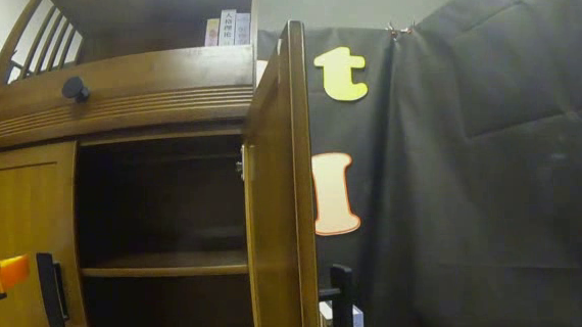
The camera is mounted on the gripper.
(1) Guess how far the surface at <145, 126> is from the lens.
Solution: 45.5 cm.
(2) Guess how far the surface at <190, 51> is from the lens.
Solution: 49.9 cm.
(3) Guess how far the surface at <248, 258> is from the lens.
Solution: 42.6 cm.
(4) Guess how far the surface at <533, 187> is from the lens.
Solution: 55.7 cm.
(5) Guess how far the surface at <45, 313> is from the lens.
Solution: 36.3 cm.
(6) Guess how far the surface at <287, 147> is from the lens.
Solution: 19.8 cm.
